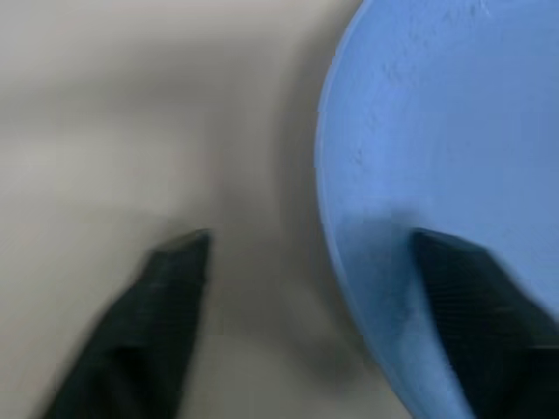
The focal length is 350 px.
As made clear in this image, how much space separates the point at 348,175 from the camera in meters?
0.10

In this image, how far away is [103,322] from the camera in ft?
0.21

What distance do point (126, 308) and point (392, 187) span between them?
8.2cm

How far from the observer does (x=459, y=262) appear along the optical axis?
7.8cm

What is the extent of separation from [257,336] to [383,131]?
0.07 metres

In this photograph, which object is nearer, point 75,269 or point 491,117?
point 75,269

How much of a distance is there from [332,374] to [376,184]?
0.184 ft

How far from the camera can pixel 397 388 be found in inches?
3.36

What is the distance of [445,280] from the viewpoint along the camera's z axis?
83mm

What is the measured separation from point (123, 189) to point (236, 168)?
0.04 metres

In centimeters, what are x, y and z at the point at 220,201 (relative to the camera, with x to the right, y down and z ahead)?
(-1.8, -0.3, 10.4)

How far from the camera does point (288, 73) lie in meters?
0.12

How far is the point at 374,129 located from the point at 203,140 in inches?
2.14

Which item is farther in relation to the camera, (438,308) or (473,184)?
(473,184)

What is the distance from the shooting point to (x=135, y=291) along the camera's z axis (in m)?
0.07

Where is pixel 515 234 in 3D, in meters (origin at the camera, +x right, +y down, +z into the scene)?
(0.073, 0.007, 0.106)

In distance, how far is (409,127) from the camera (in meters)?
0.11

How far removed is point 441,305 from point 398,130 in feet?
0.19

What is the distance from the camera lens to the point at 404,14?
112mm

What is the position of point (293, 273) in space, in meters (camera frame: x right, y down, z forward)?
(0.004, 0.018, 0.097)

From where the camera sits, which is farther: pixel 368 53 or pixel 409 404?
pixel 368 53
